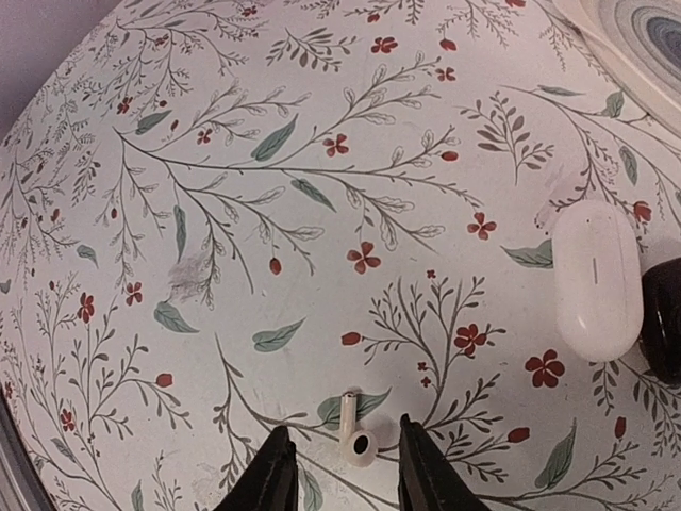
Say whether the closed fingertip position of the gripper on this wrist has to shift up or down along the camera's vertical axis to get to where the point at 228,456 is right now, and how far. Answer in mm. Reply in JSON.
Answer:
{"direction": "down", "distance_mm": 43}

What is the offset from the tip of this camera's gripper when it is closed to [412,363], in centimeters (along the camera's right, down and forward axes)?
(2.8, -0.7, 5.0)

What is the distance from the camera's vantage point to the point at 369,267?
15.9cm

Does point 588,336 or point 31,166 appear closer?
point 588,336

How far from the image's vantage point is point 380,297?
15.4 cm

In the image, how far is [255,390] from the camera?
15.4 cm

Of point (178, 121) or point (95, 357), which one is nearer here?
point (95, 357)

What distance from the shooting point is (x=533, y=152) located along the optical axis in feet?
0.516

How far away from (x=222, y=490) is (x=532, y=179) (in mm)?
209

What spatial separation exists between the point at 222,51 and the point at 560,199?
0.242m

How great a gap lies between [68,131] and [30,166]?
0.211 ft

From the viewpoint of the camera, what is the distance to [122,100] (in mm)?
246

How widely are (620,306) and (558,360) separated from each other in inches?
1.40

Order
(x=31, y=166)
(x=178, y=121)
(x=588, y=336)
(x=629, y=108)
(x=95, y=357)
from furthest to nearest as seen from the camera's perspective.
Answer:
1. (x=31, y=166)
2. (x=178, y=121)
3. (x=95, y=357)
4. (x=629, y=108)
5. (x=588, y=336)

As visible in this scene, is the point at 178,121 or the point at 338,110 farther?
the point at 178,121

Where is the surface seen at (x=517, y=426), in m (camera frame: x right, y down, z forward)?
(0.072, 0.071, 0.125)

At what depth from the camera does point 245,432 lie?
0.148 meters

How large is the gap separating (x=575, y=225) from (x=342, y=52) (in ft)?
0.546

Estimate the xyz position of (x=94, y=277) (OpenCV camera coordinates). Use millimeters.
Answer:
(-159, 15, 196)

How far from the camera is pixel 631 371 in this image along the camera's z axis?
11.8cm

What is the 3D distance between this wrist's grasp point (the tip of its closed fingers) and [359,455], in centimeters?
4.5

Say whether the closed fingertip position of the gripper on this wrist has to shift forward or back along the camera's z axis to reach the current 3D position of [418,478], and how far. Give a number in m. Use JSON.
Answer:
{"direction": "back", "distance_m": 0.023}

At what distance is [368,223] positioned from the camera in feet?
0.543

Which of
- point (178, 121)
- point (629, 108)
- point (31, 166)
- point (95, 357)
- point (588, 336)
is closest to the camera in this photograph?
point (588, 336)

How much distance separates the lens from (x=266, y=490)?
63 millimetres

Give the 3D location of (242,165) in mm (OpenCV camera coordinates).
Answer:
(-55, -49, 192)

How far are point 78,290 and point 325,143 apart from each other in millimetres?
185
